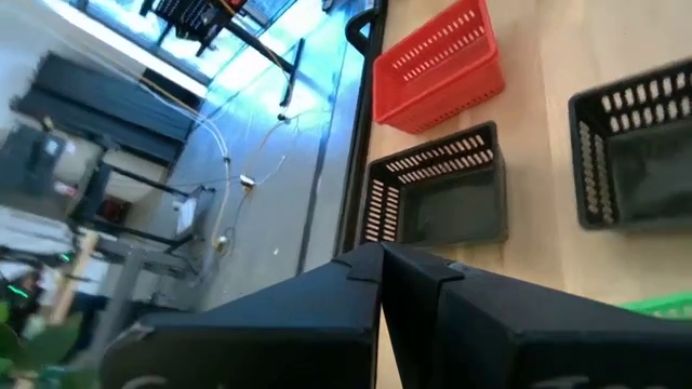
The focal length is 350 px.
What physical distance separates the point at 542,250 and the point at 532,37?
9.51 inches

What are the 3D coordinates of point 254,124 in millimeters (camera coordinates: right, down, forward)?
(-971, -754, 3604)

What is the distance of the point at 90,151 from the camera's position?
4.12 m

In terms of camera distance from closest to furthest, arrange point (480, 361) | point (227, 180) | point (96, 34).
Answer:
1. point (480, 361)
2. point (227, 180)
3. point (96, 34)

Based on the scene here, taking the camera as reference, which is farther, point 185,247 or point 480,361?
point 185,247

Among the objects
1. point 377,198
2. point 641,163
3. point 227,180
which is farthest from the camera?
point 227,180

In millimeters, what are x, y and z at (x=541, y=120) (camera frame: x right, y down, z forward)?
(189, -76, 341)

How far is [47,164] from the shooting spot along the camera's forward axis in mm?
3730

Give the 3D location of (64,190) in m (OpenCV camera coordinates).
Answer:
(-3.106, -0.078, 3.776)

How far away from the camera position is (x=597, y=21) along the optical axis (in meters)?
0.33

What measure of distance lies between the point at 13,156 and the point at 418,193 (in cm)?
475.6

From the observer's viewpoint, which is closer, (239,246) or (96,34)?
(239,246)

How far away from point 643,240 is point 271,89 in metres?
3.68

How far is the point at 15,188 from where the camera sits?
11.555ft

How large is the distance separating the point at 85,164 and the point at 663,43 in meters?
4.97

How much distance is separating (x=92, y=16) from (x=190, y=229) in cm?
328.7

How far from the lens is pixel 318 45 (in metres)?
3.19

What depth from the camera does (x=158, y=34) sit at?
479.6 centimetres

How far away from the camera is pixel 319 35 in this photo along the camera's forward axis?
3257 millimetres

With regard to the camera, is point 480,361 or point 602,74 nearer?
point 480,361

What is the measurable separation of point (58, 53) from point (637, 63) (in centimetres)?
571.2

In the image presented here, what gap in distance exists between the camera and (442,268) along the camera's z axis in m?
0.07

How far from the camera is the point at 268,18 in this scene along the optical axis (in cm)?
384.4
